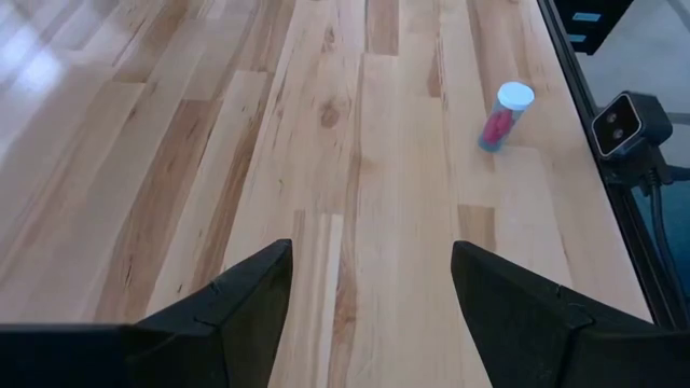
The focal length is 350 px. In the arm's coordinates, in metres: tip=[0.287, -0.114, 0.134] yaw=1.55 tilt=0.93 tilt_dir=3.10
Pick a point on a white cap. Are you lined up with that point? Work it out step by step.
White cap: at (515, 95)
Where the gripper would land if lowered straight down: (358, 347)
Gap right in the image ≈ 0.127 m
Gap up in the image ≈ 0.176 m
Image right, in the arm's axes = (cos(yaw), sin(yaw)) = (cos(1.55), sin(1.55)) = (0.021, 1.000)
Image up, in the arm's axes = (-sin(yaw), cos(yaw)) = (-1.000, 0.021)
Move = gap right × image right + gap up × image up = 0.127 × (0.021, 1.000) + 0.176 × (-1.000, 0.021) = (-0.173, 0.131) m
Goal = tip + move = (0.287, -0.114) + (-0.173, 0.131) = (0.114, 0.017) m
Length of the move = √((-0.173)² + 0.131²) = 0.217 m
Lined up (within 0.02 m)? 0.217 ≥ 0.02, so no
